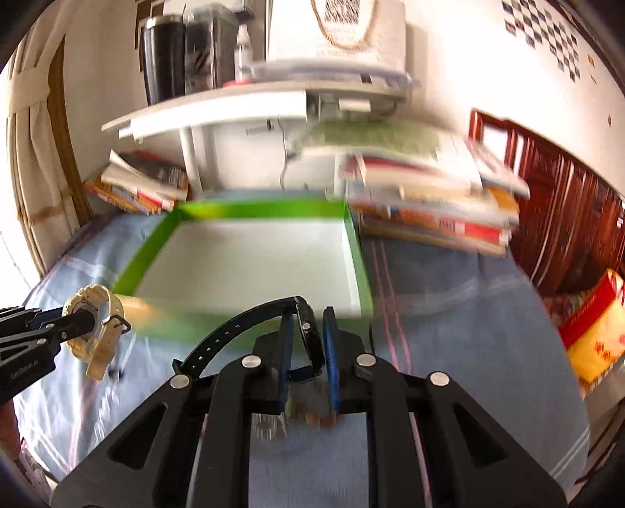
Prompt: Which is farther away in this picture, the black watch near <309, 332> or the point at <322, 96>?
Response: The point at <322, 96>

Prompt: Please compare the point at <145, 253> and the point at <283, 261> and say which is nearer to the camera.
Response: The point at <145, 253>

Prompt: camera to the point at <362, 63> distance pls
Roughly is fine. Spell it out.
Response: Thirty-one centimetres

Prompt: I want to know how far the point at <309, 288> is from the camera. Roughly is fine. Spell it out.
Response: Thirty-one centimetres

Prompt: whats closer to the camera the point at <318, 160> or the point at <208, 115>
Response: The point at <208, 115>

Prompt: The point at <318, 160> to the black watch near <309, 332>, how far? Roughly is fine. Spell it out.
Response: Fifty-one centimetres

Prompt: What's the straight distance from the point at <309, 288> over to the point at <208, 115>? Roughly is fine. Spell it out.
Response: Twenty-five centimetres

